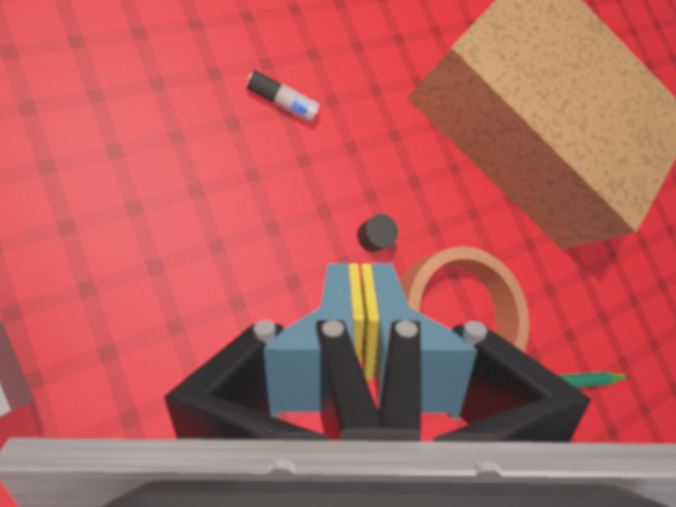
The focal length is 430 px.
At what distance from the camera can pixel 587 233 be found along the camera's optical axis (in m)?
0.326

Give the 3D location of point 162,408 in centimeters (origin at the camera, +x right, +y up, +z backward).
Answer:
(-10.0, -8.8, -24.3)

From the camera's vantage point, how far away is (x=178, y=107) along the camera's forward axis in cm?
27.6

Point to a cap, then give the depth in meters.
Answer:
[377,233], 0.286 meters

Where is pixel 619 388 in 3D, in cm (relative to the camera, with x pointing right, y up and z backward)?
(21.9, -10.5, -35.1)

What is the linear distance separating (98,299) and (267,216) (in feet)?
0.366

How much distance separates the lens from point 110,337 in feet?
0.789

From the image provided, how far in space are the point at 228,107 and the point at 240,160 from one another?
38 millimetres

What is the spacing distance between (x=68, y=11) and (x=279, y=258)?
20.9 cm

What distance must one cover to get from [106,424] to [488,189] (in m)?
0.306

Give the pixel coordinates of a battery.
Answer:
[281,95]

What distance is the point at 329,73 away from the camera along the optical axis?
0.318 metres

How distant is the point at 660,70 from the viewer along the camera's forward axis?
0.442m

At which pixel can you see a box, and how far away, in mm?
(557, 112), 295 mm

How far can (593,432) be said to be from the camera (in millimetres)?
336

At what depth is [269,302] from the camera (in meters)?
0.273

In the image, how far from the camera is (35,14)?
0.257 m
